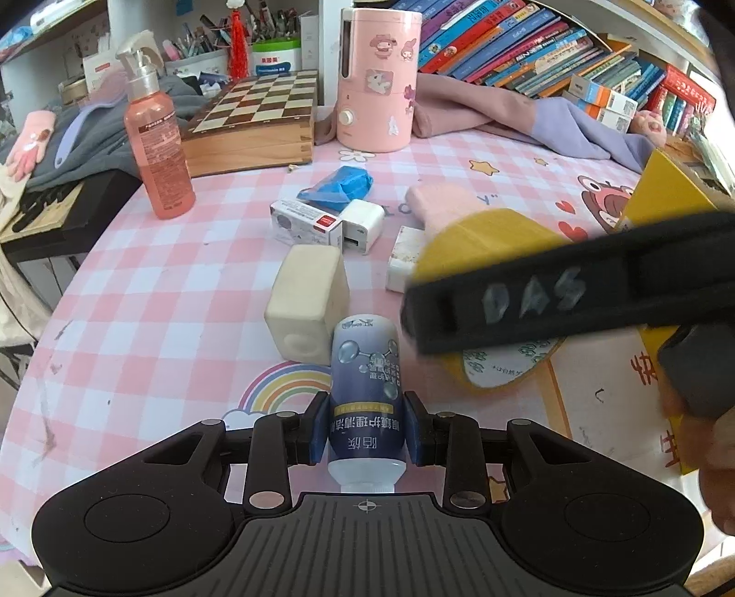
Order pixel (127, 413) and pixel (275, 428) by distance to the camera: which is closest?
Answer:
pixel (275, 428)
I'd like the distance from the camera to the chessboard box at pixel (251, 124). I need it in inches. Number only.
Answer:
11.0
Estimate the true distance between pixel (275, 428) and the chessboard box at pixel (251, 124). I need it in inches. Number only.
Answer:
11.8
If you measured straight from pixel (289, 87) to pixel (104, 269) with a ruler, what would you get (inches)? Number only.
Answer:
12.6
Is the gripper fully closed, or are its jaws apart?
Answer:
Jaws apart, around a bottle.
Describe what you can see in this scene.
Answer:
A black gripper is reaching over a table covered with a pink and white checked cloth, with a dark blue and white bottle between its jaws. Small boxes, a pink pump bottle, a checkered wooden box and a pink cylindrical container are on the table. Behind them are a row of colorful books and shelves full of small items, and a blurry black object blocks part of the view on the right.
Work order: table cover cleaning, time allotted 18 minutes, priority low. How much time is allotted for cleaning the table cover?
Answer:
The work order allots 18 minutes.
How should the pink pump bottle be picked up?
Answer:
Grip it around its body and keep it upright, without pressing the pump.
